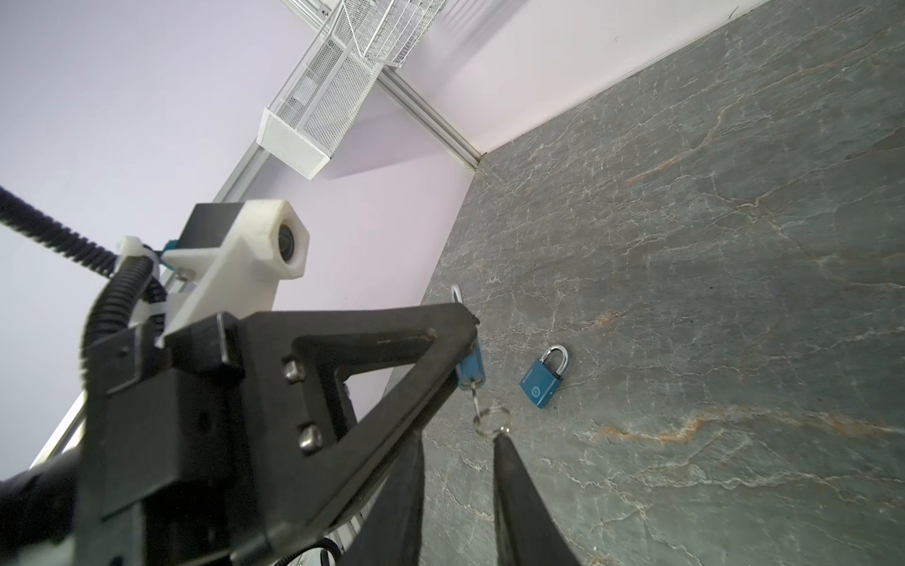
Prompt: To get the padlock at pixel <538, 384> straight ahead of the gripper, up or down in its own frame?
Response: Down.

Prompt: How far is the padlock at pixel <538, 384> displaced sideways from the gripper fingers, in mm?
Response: Right: 89 millimeters.

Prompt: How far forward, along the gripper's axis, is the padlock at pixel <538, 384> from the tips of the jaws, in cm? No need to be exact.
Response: About 19 centimeters.

